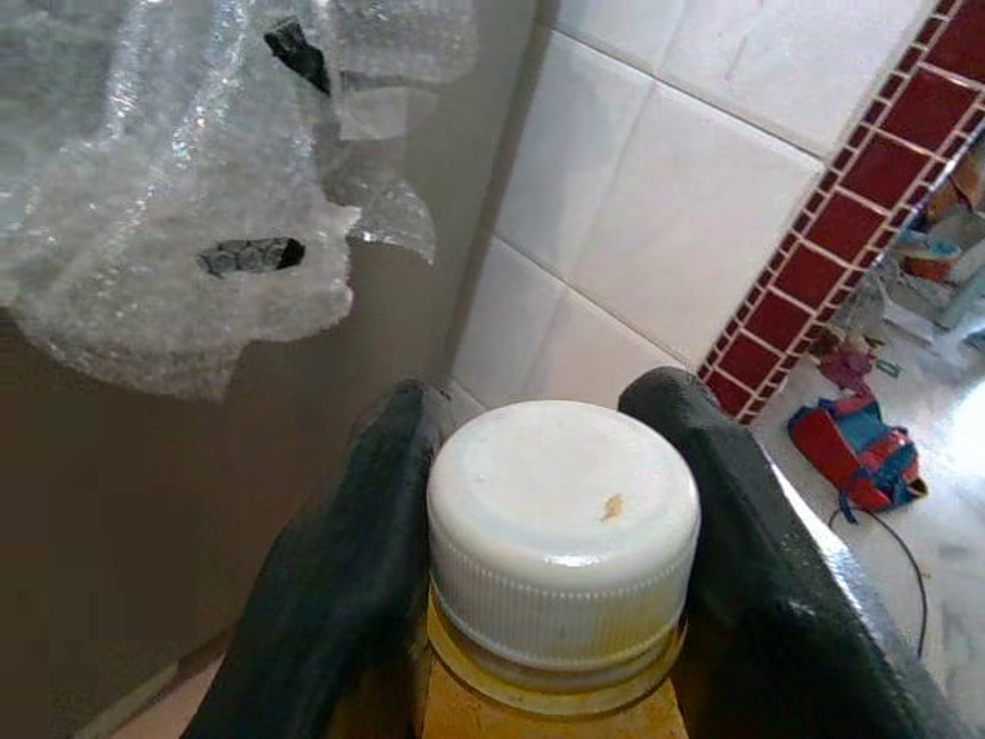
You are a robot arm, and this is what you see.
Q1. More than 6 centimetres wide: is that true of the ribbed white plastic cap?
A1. nope

